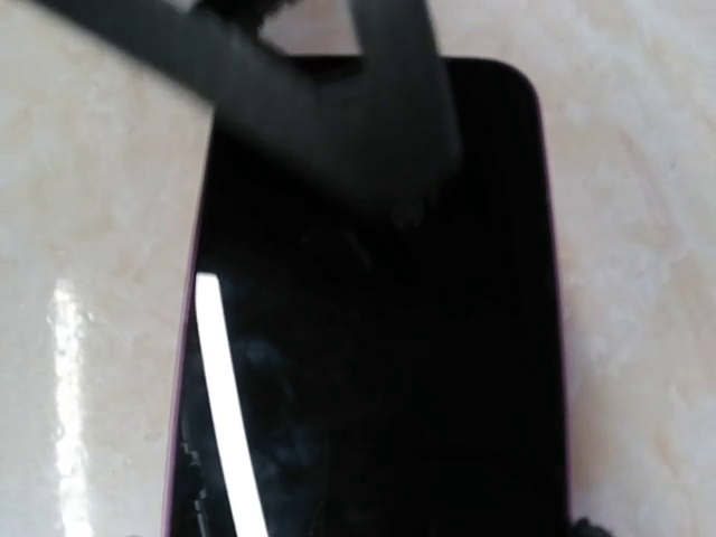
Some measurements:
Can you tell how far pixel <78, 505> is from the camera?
It's 0.156 m away.
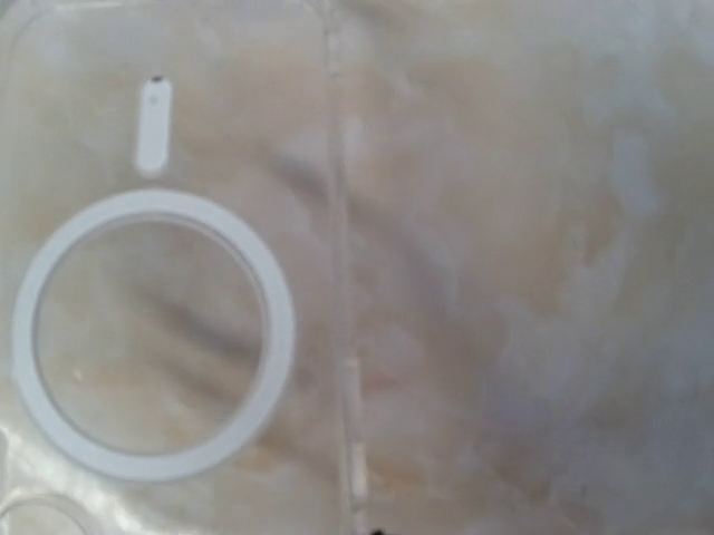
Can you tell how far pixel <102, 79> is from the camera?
It's 0.142 m away.
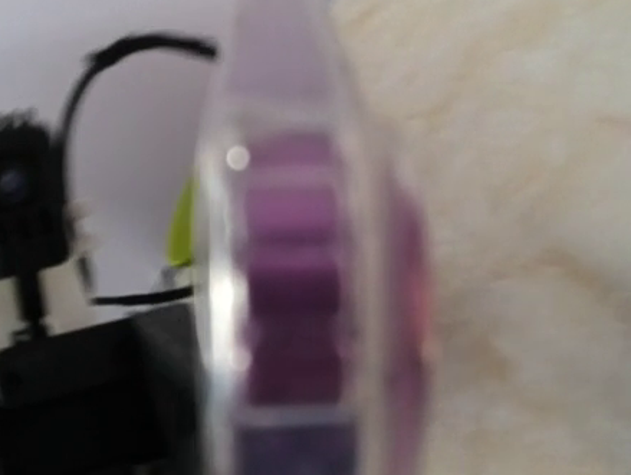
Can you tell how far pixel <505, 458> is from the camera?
It's 0.281 m away.
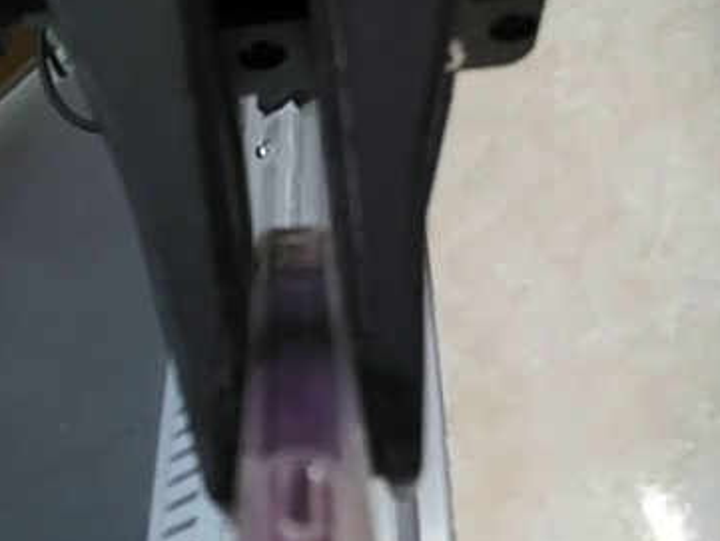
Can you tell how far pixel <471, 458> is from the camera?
It's 0.286 m away.
